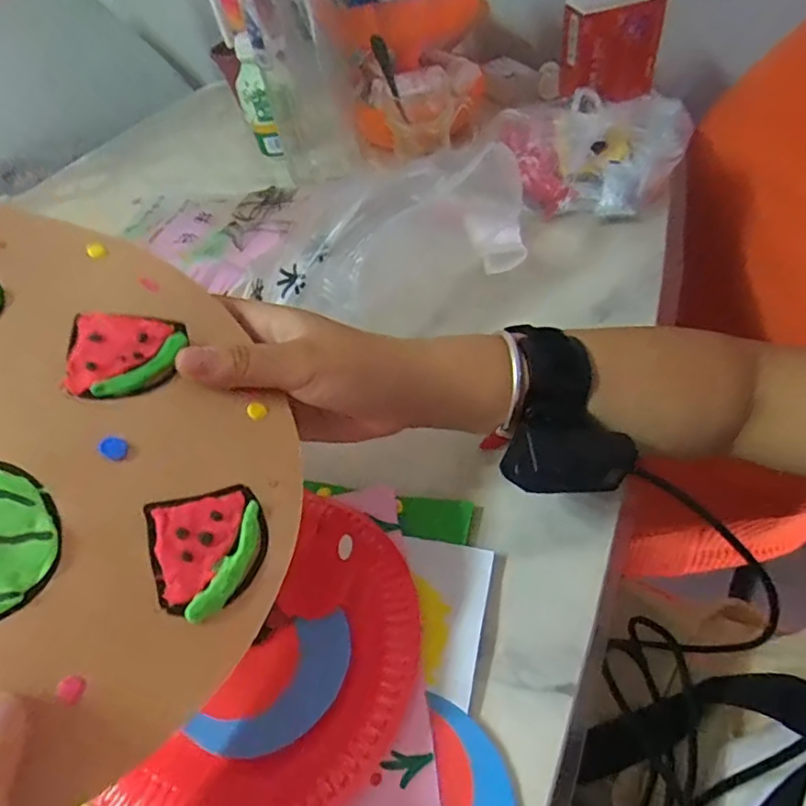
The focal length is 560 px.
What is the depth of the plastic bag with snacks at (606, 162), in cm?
54.8
